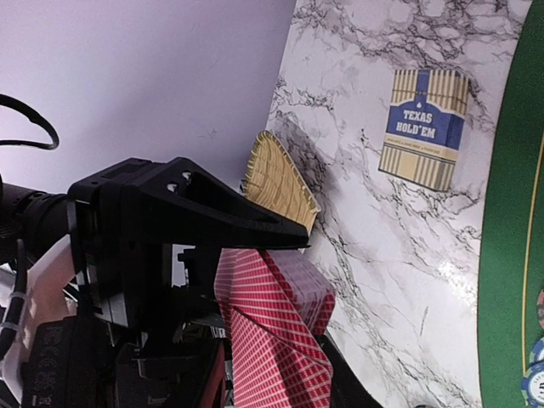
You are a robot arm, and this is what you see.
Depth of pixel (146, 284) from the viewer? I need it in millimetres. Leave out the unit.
140
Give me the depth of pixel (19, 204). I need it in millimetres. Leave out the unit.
123
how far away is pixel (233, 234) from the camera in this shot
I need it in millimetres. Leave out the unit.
114
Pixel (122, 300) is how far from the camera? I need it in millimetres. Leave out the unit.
112
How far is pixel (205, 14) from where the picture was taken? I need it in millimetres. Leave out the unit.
411
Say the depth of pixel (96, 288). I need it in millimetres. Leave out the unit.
111
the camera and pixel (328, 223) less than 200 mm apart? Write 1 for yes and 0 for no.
0
